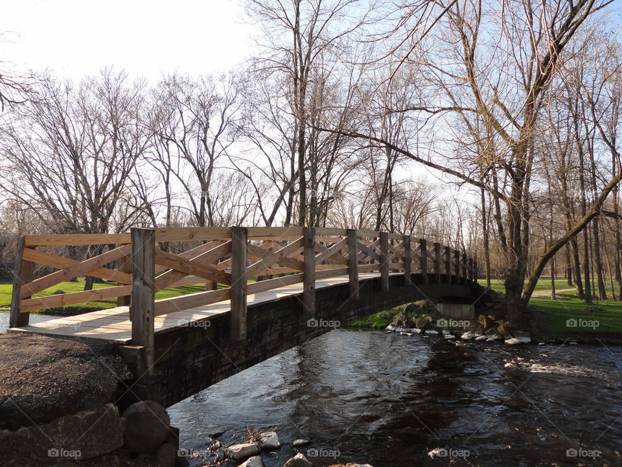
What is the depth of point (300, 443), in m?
6.834
